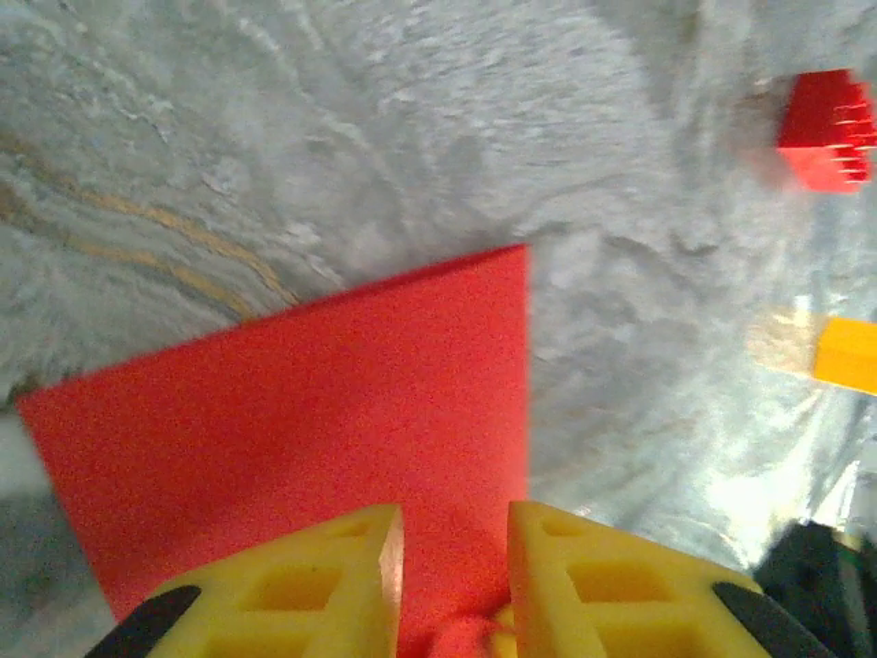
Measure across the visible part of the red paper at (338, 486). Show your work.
Physical size ≈ 10.2 cm
Endpoints: (90, 562), (526, 430)
Size in pixels = √((526 − 90)² + (562 − 430)²) = 456 px
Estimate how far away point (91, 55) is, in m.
0.069
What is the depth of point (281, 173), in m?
0.089
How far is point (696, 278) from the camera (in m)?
0.206
